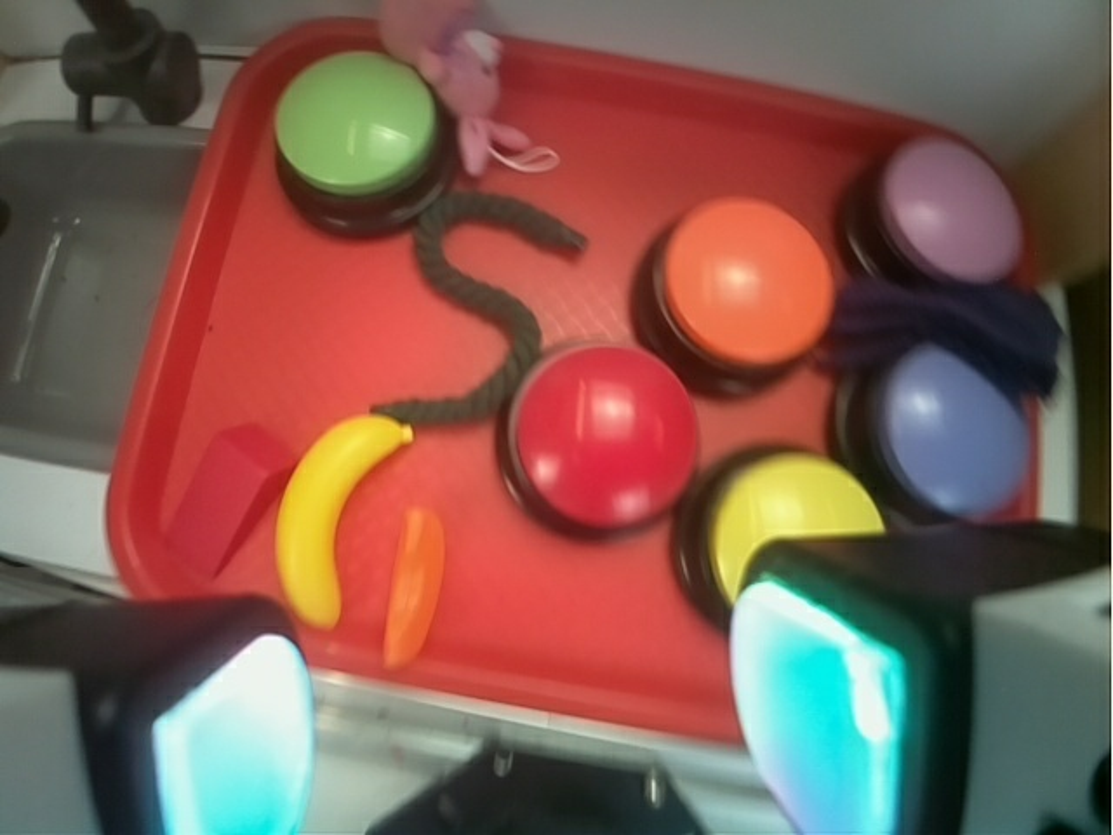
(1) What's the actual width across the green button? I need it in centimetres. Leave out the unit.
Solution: 7.1
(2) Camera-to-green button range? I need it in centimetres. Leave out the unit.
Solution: 24.3
